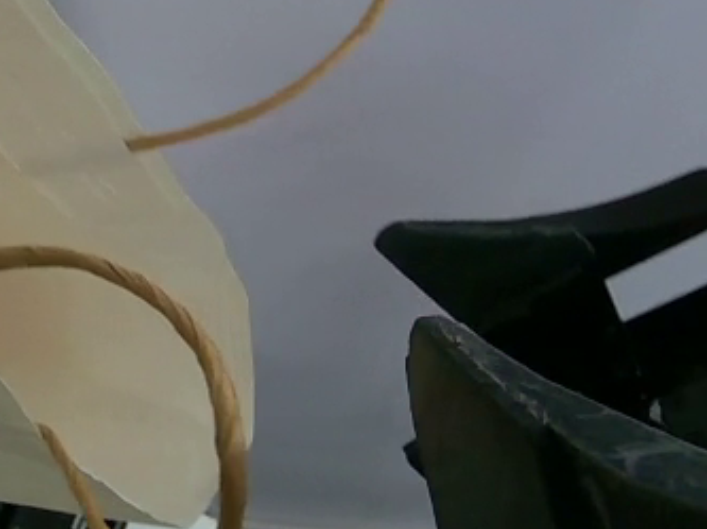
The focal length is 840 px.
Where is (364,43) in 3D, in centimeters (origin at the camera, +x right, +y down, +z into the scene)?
(0.7, -17.2, 65.3)

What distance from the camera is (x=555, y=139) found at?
2.128 feet

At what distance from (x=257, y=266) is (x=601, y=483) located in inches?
27.02

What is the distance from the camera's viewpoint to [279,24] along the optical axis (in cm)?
66.4

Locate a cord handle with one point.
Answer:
[54, 253]

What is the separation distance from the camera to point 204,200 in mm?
744

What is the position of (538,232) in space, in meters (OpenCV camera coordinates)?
(0.062, -0.011, 0.302)

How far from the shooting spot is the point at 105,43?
69.4 centimetres

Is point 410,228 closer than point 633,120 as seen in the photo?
Yes

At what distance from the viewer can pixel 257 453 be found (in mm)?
849

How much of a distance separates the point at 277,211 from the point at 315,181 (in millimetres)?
46

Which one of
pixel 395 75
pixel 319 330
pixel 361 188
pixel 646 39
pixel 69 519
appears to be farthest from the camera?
pixel 319 330

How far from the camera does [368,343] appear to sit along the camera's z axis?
76.6cm

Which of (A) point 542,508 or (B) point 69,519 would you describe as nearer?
(A) point 542,508

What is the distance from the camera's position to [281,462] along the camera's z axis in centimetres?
85.1

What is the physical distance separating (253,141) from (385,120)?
115 mm

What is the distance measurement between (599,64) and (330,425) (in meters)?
0.406

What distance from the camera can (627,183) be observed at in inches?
25.64
